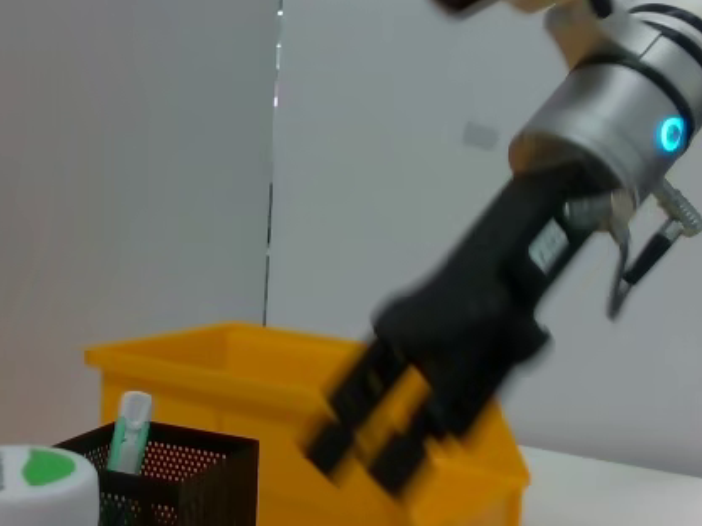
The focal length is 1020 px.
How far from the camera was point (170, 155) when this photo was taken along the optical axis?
81.8 cm

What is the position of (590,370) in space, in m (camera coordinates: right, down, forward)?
(0.202, 0.090, 0.898)

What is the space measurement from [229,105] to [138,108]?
136mm

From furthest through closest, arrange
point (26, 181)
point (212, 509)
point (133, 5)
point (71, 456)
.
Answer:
point (133, 5) > point (26, 181) > point (212, 509) > point (71, 456)

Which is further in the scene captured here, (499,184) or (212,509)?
(499,184)

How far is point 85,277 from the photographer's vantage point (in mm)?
733

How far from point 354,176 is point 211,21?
199 mm

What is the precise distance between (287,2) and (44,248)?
1.280ft

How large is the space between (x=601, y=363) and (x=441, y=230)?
176 mm

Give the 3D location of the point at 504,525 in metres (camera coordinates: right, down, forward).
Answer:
(0.083, 0.143, 0.578)

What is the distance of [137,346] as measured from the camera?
60.6 centimetres

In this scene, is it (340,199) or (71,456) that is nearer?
(71,456)

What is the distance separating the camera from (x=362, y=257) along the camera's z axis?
3.139 feet

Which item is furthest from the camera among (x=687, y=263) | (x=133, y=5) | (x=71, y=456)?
(x=687, y=263)

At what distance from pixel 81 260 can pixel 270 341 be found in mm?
160

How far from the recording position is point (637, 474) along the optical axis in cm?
83.6

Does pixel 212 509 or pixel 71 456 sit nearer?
pixel 71 456

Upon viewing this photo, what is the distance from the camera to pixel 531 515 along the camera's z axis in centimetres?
72.1

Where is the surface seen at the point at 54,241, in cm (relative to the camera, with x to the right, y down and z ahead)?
(-20.5, -1.4, 69.8)

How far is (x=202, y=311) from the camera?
884 mm

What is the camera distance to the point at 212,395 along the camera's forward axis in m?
0.535

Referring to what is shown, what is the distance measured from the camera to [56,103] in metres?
0.686

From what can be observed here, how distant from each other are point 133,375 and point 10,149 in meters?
0.192
